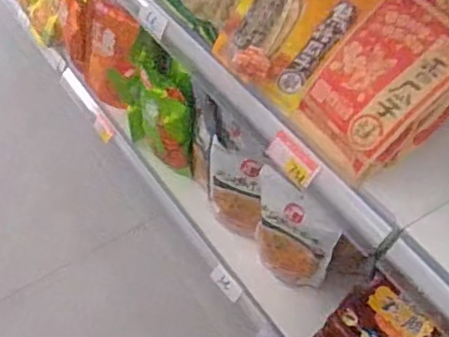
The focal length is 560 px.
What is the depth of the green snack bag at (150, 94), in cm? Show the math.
Endpoints: (137, 35), (191, 175)
Physical size ≈ 29.0 cm
Size in pixels = √((191 − 137)² + (175 − 35)²) = 150 px
Distance from the camera = focal length × physical size / size in pixels = 560 × 29.0 / 150 = 108.3 cm
